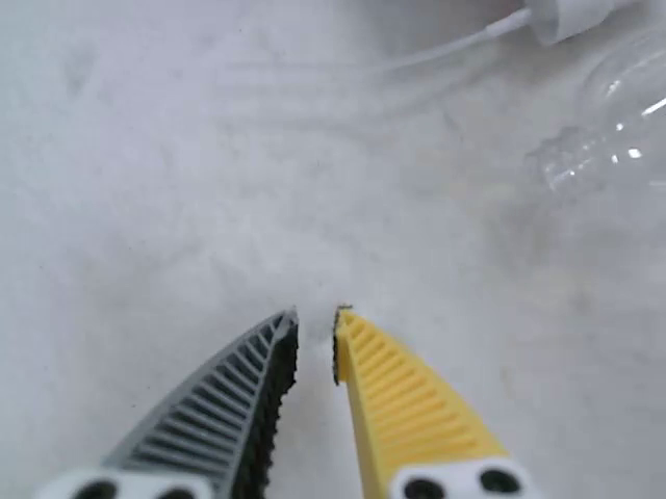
Say which is more distant from the camera: the spot at [394, 279] or the spot at [124, 222].
(1) the spot at [124, 222]
(2) the spot at [394, 279]
1
Where along the depth axis is the spot at [632, 222], counting from the camera?
(1) 14.3 cm
(2) 31.4 cm
(3) 21.2 cm
(4) 46.5 cm
1
What's the spatial distance between the spot at [632, 222] and the spot at [124, 222]?
(1) 7.2 cm
(2) 11.4 cm
(3) 18.0 cm
3
Which is closest to the camera between the spot at [625, 281] and the spot at [221, 253]?
(1) the spot at [625, 281]
(2) the spot at [221, 253]
1
How far into the scene is the spot at [319, 284], counting from the camera?
(1) 29.7 cm
(2) 16.2 cm
2
